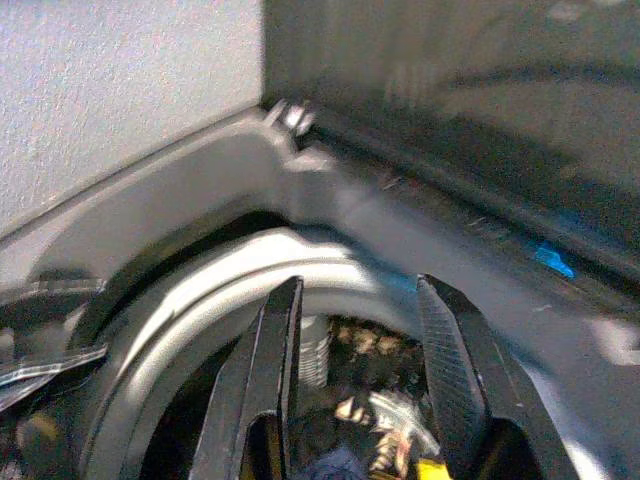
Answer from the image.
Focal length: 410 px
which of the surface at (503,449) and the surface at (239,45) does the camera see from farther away the surface at (239,45)
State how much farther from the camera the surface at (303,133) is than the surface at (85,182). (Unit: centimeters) roughly 5.0 centimetres
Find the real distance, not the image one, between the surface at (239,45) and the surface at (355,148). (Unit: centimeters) roughly 13.8 centimetres
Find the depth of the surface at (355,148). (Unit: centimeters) roughly 33.6 centimetres
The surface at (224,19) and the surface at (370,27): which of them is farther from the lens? the surface at (224,19)
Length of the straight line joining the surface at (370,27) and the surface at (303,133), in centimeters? roughly 11.0 centimetres
